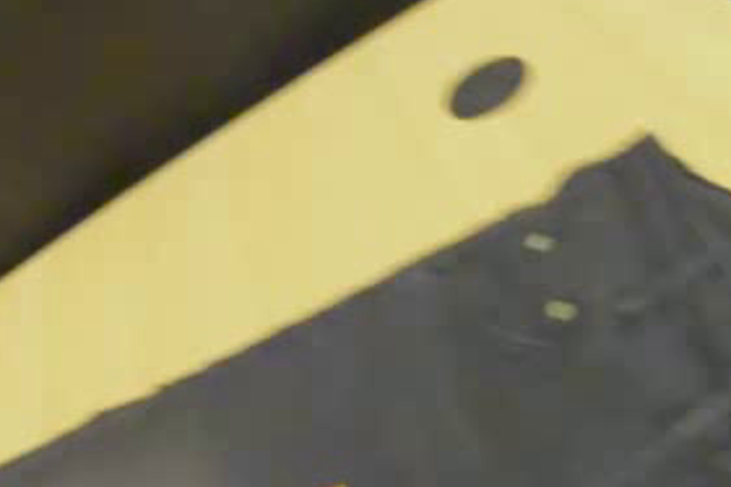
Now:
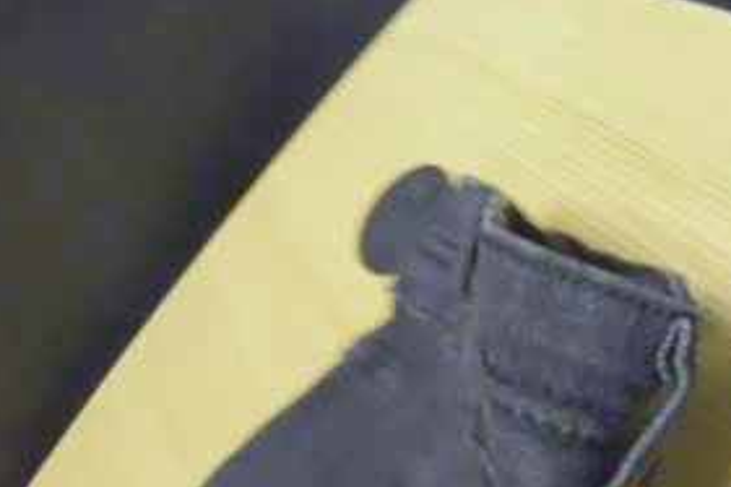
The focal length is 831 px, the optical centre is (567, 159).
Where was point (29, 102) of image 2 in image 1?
out of view
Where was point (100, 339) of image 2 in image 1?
[181, 129]
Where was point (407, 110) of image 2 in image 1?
[510, 28]
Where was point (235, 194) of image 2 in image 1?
[335, 48]
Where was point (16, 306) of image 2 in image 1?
[130, 82]
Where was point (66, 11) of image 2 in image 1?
out of view
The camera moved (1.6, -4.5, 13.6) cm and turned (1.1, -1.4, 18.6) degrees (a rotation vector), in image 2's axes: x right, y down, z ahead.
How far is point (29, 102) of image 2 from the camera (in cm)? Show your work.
Same point in image 1: out of view, so can't triangulate
Estimated depth ≈ 35.1 cm
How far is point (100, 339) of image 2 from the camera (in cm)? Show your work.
Same point in image 1: (181, 129)
Lens distortion: too large to triangulate
Estimated depth ≈ 41.8 cm
